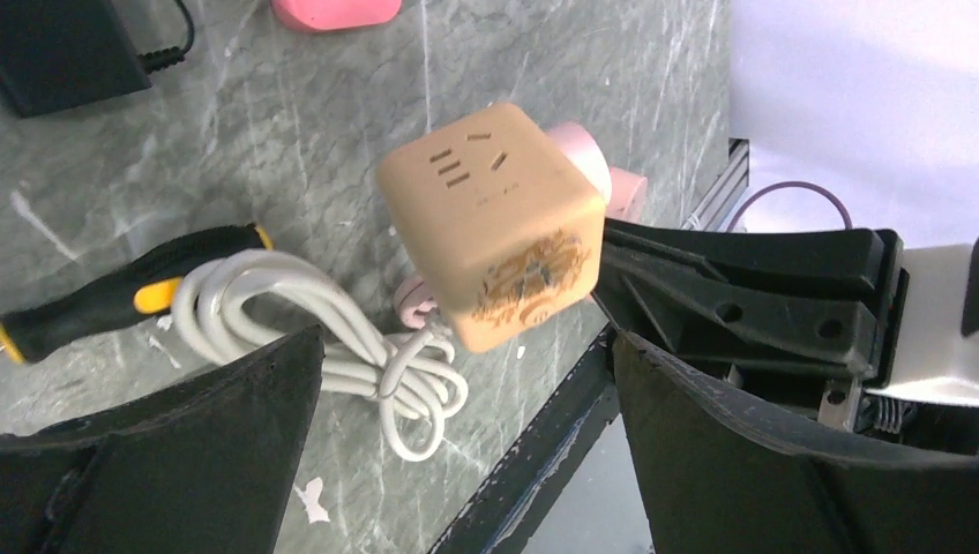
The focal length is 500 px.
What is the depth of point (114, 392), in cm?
18.6
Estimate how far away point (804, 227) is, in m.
0.69
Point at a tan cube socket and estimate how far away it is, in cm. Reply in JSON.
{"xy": [494, 204], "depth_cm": 14.4}
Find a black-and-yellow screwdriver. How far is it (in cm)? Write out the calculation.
Pixel: (127, 297)
Edges: (123, 266), (146, 318)
Apparent span = sqrt((146 - 123)**2 + (318 - 266)**2) = 57 px
Physical span ~ 2.0 cm
Distance from the camera = focal length * physical span / apparent span = 500 * 2.0 / 57 = 17.5 cm
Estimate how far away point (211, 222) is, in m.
0.20
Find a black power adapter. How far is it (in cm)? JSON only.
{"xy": [73, 64], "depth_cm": 13.7}
